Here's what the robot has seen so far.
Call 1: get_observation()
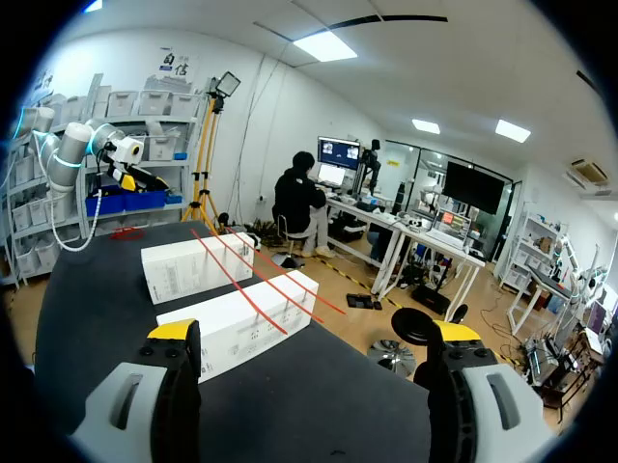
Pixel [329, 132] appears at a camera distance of 3.63 m.
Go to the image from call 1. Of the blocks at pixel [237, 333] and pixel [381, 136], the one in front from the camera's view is the blocks at pixel [237, 333].
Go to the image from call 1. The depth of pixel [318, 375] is 0.29 m.
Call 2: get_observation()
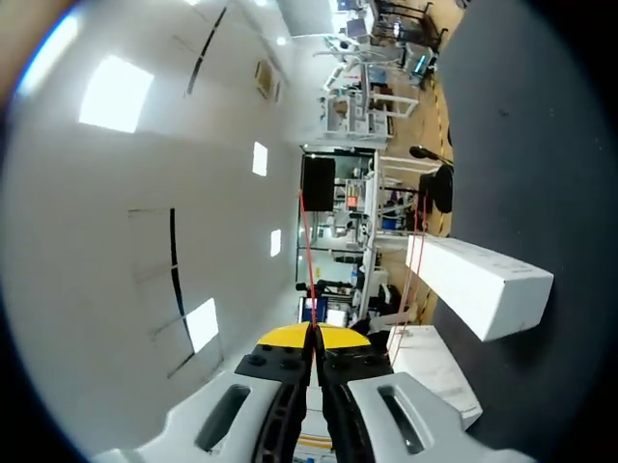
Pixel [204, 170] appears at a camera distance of 2.08 m.
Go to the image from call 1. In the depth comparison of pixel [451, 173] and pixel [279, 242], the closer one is pixel [451, 173].
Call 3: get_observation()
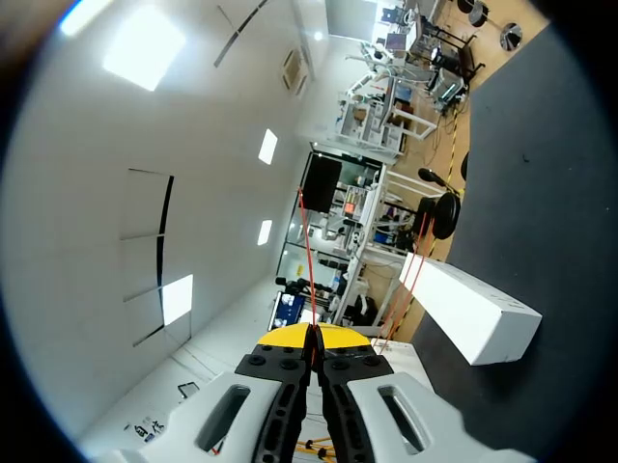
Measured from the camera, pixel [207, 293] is 2.91 m away.
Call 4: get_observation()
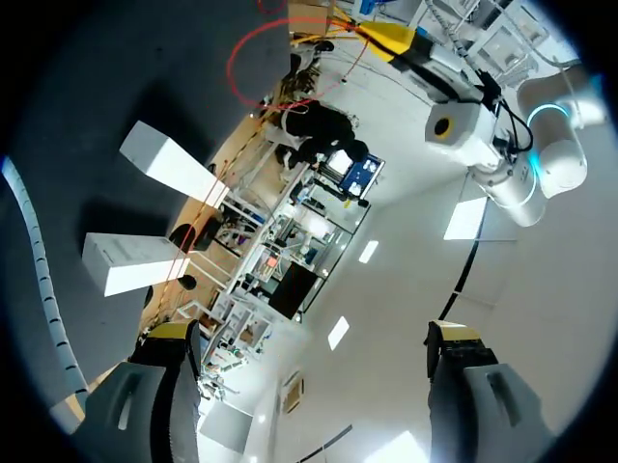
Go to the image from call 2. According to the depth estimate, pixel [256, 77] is 2.69 m from the camera.
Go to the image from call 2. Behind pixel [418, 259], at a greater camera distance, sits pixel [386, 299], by 2.56 m.
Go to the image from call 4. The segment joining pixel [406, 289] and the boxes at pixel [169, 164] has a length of 2.84 m.
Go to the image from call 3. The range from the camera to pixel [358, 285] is 3.89 m.
